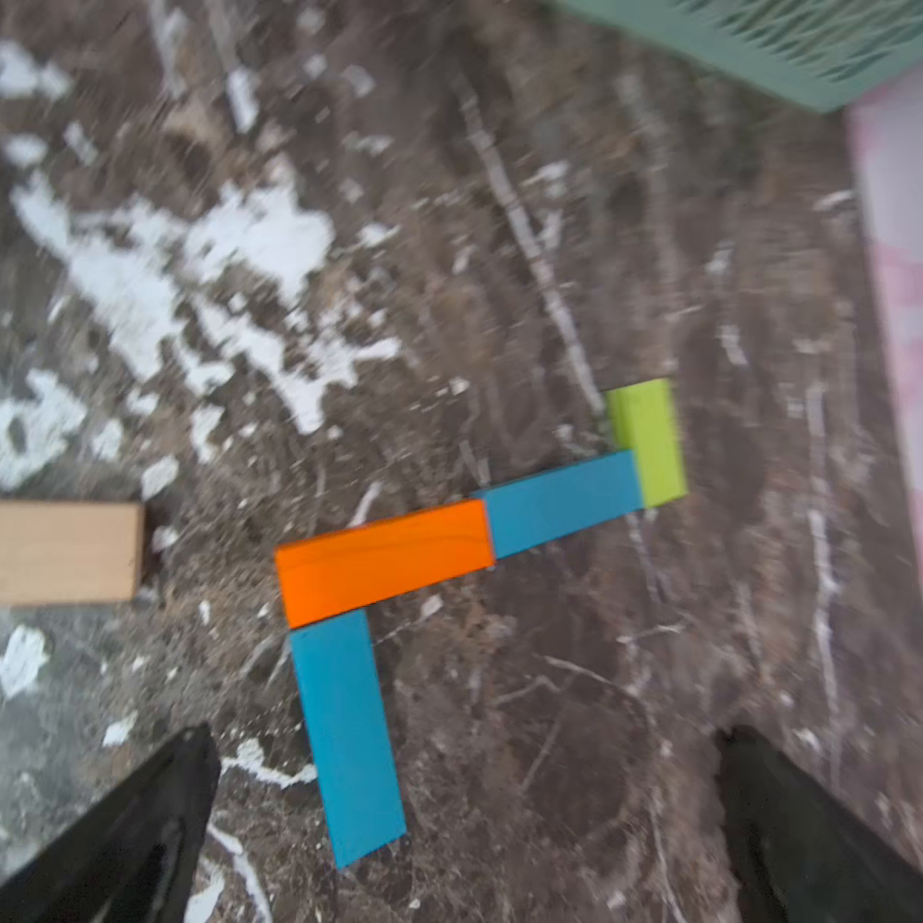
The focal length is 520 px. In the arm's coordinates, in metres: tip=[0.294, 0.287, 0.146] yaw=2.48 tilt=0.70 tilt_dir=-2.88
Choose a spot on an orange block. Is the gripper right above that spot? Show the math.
Orange block: pixel (353, 568)
Going straight down, the gripper lands at: (329, 623)
Gap right in the image ≈ 0.009 m
Gap up in the image ≈ 0.020 m
Image right, in the arm's axes = (cos(yaw), sin(yaw)) = (cos(2.48), sin(2.48)) = (-0.789, 0.614)
Image up, in the arm's axes = (-sin(yaw), cos(yaw)) = (-0.614, -0.789)
Move = gap right * image right + gap up * image up = 0.009 * (-0.789, 0.614) + 0.020 * (-0.614, -0.789) = (-0.019, -0.010) m
New position = tip + move = (0.294, 0.287) + (-0.019, -0.010) = (0.275, 0.277) m
Length of the move = sqrt((-0.019)^2 + (-0.010)^2) = 0.021 m
Lined up (within 0.02 m)? 0.021 >= 0.02, so no
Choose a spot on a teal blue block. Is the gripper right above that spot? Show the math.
Teal blue block: pixel (332, 658)
Going straight down, the gripper lands at: (329, 623)
Gap right in the image ≈ 0.002 m
Gap up in the image ≈ -0.012 m
Image right, in the arm's axes = (cos(yaw), sin(yaw)) = (cos(2.48), sin(2.48)) = (-0.789, 0.614)
Image up, in the arm's axes = (-sin(yaw), cos(yaw)) = (-0.614, -0.789)
Move = gap right * image right + gap up * image up = 0.002 * (-0.789, 0.614) + (-0.012) * (-0.614, -0.789) = (0.006, 0.011) m
New position = tip + move = (0.294, 0.287) + (0.006, 0.011) = (0.300, 0.298) m
Length of the move = sqrt(0.006^2 + 0.011^2) = 0.013 m
Lined up (within 0.02 m)? 0.013 < 0.02, so yes
